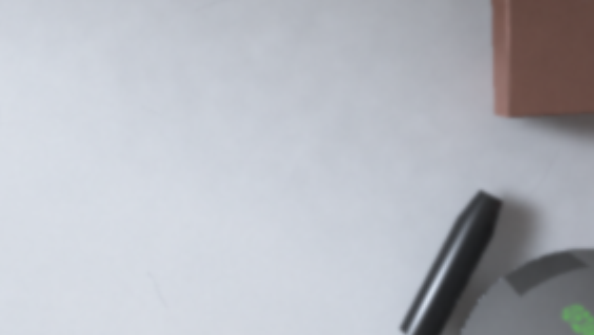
Operator: am i right that the spot at (159, 327) is further from camera than the spot at (578, 83)
Robot: yes
Operator: What's the camera's distance to the spot at (188, 152)?
Robot: 16.4 centimetres
Operator: Checking: how far is the block located at (588, 34) from my camera right now?
Robot: 14.3 centimetres
Operator: please estimate depth for the spot at (458, 165)
Robot: 16.1 centimetres
